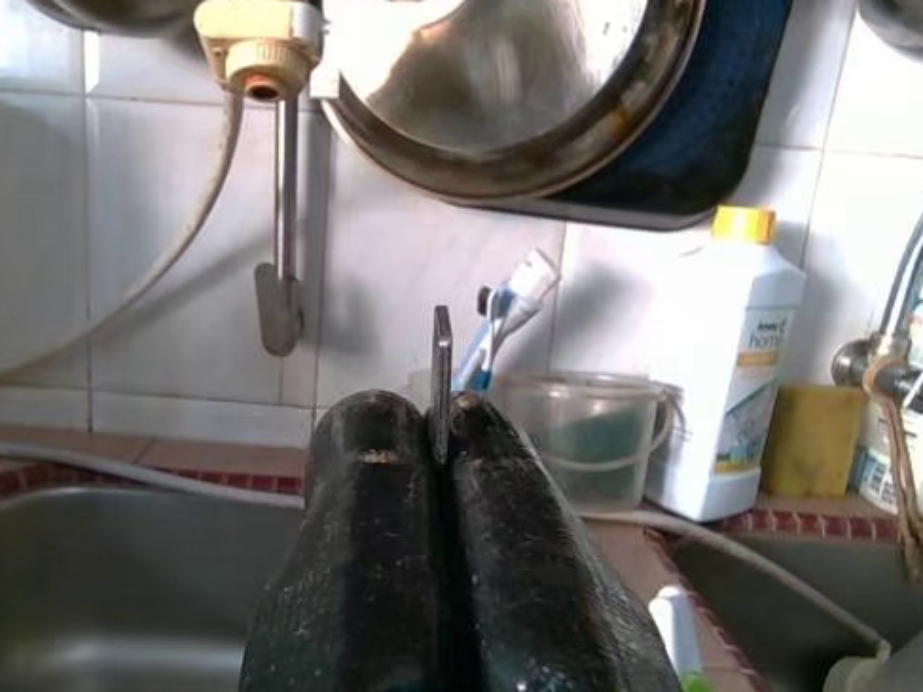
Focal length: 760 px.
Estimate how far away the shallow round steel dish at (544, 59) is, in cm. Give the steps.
Actual size ≈ 23.2 cm
Edges: (331, 64), (684, 57)
Apparent size = √((684 − 331)² + (64 − 57)²) = 353 px
Depth = focal length × actual size / apparent size = 760 × 23.2 / 353 = 49.9 cm
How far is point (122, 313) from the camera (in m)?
0.610
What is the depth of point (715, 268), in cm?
52.5
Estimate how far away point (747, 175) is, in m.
0.583
